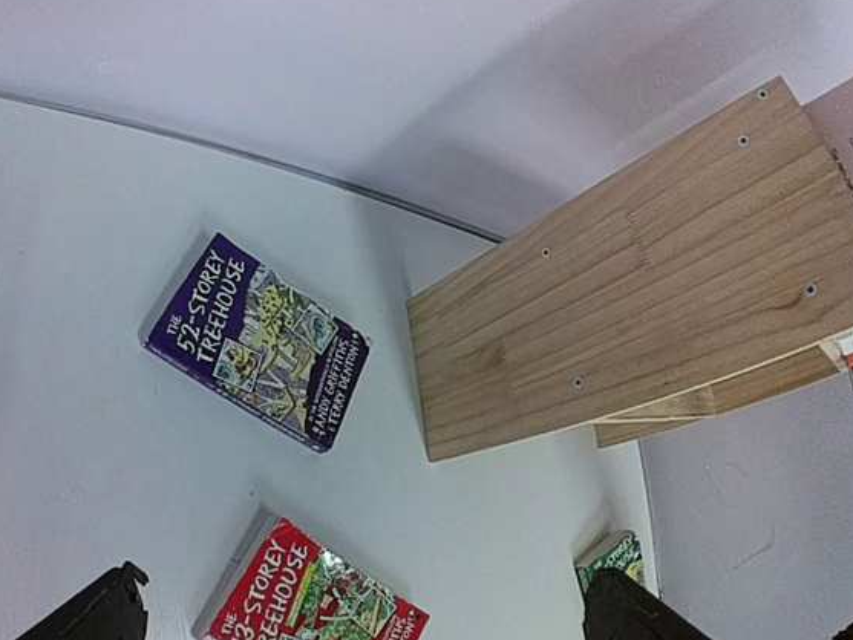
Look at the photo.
Horizontally, the purple book at pixel (238, 329) falls on this side of the gripper in the photo: left
Increasing the gripper's distance from the red book at pixel (293, 613) requires a lateral move to the right.
Looking at the image, the purple book at pixel (238, 329) is positioned relative to the red book at pixel (293, 613) in this vertical direction: up.
